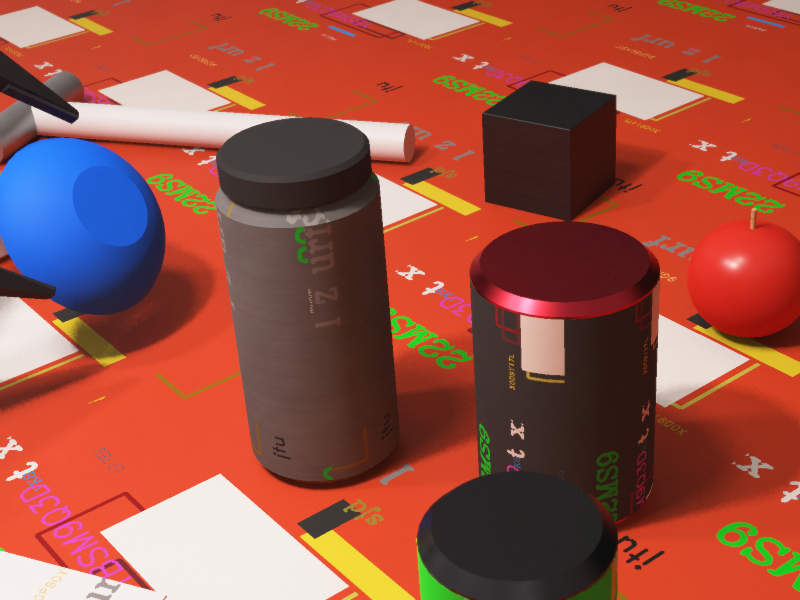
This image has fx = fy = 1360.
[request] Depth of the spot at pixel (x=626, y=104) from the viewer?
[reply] approximately 944 millimetres
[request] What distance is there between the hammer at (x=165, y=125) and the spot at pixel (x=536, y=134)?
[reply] approximately 274 millimetres
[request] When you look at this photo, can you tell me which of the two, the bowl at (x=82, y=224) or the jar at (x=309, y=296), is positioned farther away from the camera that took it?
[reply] the bowl
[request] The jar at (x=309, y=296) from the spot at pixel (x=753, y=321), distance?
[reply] approximately 232 millimetres
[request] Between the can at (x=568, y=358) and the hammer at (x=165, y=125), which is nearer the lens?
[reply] the can
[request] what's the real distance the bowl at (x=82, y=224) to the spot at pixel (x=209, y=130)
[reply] approximately 265 millimetres
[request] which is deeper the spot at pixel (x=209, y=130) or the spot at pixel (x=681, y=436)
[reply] the spot at pixel (x=209, y=130)
